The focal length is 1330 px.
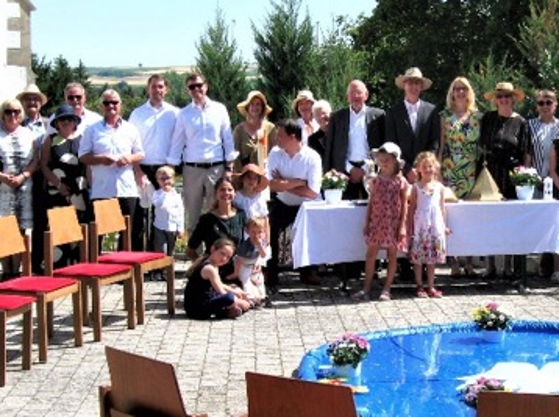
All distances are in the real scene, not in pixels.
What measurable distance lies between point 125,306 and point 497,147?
481cm

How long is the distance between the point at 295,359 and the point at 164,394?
502 cm

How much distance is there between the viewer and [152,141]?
14862 mm

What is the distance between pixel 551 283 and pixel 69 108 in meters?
5.73

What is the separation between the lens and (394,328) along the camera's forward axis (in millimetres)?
11947

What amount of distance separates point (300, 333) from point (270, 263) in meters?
2.30

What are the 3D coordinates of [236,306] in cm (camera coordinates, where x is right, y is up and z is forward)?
(-41, -94, 1271)

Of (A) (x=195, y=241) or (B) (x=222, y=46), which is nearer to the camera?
(A) (x=195, y=241)

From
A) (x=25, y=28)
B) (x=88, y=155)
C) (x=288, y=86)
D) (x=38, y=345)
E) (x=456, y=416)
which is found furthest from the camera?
(x=25, y=28)

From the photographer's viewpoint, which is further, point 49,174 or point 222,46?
point 222,46

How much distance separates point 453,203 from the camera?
1415 cm

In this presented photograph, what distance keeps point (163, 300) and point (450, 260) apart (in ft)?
13.5

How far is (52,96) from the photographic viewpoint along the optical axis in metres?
48.9

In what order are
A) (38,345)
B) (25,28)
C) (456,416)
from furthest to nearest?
1. (25,28)
2. (38,345)
3. (456,416)

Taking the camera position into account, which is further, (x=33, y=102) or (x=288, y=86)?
(x=288, y=86)

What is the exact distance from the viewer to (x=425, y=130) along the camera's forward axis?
14.8 m

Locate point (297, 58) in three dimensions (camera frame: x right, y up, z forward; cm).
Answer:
(33, 277, 2454)

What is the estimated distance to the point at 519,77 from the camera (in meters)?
26.8

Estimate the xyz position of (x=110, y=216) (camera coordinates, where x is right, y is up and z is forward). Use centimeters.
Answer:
(-161, -7, 1278)

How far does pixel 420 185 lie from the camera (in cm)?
1382

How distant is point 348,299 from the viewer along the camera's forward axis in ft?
45.7

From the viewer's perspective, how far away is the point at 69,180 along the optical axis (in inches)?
570

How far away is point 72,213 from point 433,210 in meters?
3.76
